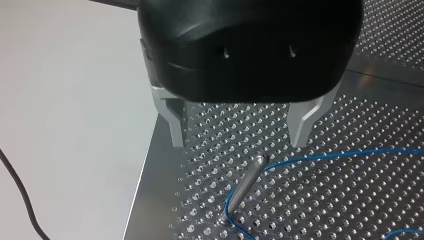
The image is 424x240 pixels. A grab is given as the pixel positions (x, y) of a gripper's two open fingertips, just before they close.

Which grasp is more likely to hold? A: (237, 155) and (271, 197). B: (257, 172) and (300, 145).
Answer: A

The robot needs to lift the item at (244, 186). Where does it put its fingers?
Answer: [[233, 161], [272, 191]]

